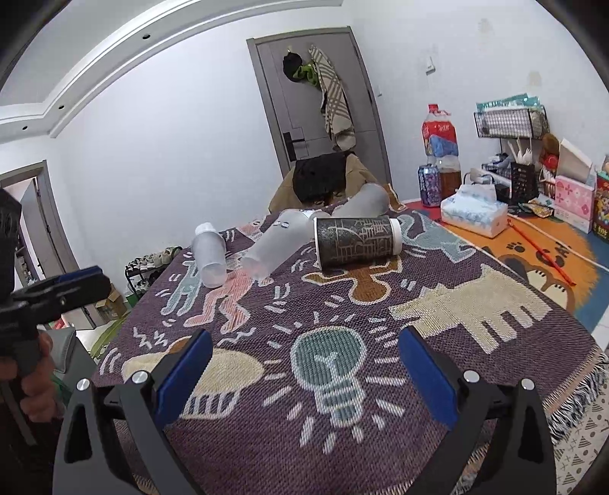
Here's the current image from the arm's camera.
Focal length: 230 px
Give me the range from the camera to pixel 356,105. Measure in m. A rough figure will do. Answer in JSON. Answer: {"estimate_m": 1.58}
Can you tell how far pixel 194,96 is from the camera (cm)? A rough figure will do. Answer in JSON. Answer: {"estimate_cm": 141}
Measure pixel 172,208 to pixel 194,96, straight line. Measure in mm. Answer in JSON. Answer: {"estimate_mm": 989}
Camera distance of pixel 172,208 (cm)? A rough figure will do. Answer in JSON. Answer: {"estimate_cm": 178}
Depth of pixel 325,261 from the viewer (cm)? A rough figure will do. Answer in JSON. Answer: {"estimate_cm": 37}
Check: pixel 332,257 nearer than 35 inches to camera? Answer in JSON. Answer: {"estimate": true}
